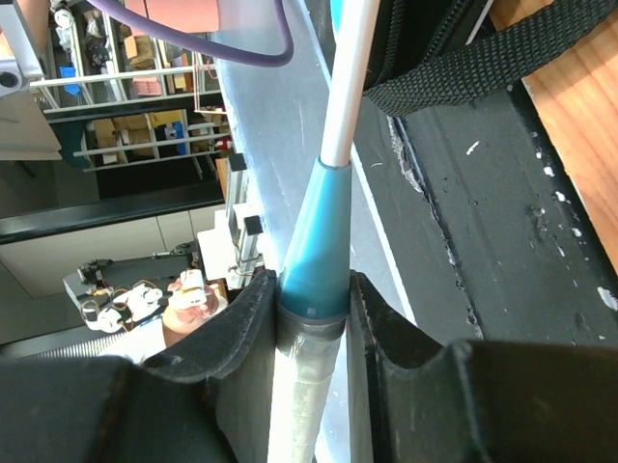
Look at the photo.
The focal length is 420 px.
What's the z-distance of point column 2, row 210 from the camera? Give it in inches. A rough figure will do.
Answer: ~154 in
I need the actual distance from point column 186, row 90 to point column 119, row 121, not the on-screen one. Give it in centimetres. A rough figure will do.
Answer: ~75 cm
